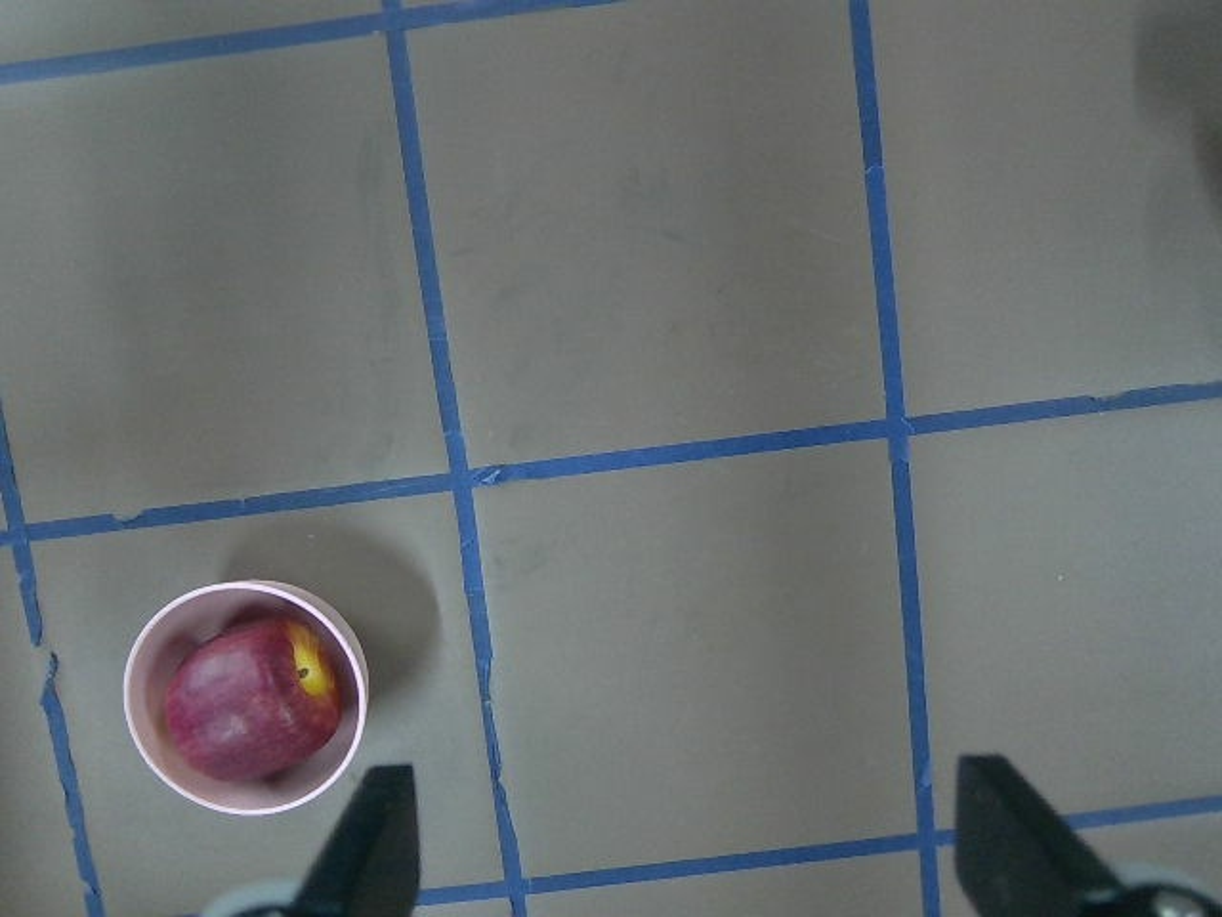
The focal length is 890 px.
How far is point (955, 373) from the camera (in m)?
0.470
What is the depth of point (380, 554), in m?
0.483
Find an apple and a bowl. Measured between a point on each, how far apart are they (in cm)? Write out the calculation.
Apple: at (252, 698), depth: about 43.6 cm
Bowl: at (197, 616), depth: about 46.7 cm
Offset across the image: about 5.5 cm
Depth offset = 46.7 - 43.6 = 3.1 cm
Straight-line distance = sqrt(offset across the image^2 + depth offset^2) = sqrt(5.5^2 + 3.1^2) = 6.3 cm
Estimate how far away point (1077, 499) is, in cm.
47.9
